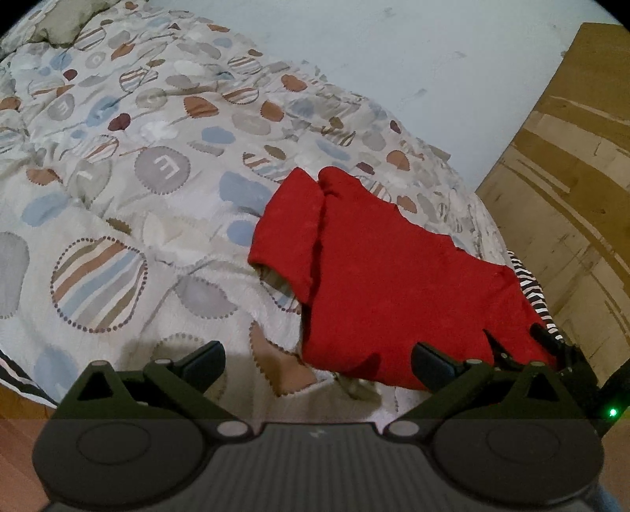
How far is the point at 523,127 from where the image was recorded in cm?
121.7

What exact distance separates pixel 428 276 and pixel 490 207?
137.6cm

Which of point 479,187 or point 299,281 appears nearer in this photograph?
point 299,281

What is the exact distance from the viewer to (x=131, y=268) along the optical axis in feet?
0.58

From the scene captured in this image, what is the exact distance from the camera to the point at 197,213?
0.24 metres

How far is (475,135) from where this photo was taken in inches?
52.70

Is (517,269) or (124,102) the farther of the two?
(517,269)

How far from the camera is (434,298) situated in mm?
285

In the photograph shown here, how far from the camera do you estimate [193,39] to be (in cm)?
46.8

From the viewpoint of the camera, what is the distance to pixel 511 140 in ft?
4.30

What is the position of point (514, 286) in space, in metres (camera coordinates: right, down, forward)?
(0.316, 0.023, 0.394)

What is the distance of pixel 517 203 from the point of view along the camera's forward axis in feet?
3.82

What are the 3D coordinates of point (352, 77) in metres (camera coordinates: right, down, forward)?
(0.174, -0.988, 1.238)

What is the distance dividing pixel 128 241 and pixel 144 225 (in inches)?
0.82

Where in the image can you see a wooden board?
[571, 177]

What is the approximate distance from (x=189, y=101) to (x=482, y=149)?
159.4cm

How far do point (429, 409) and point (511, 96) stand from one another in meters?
1.84

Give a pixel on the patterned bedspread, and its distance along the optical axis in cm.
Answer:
(118, 177), 21.2 cm

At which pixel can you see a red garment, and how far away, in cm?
(390,276), 27.3 cm

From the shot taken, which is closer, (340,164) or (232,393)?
(232,393)
